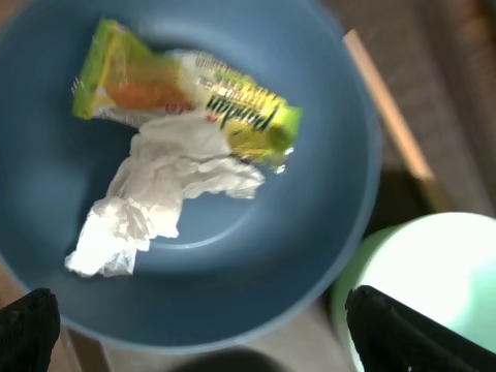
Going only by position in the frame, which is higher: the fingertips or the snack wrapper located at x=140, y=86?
the snack wrapper located at x=140, y=86

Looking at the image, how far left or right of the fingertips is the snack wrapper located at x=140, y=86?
left by 3.4 cm

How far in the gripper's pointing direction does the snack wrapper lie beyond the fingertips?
approx. 12.4 cm

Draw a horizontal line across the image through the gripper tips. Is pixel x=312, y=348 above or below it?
below

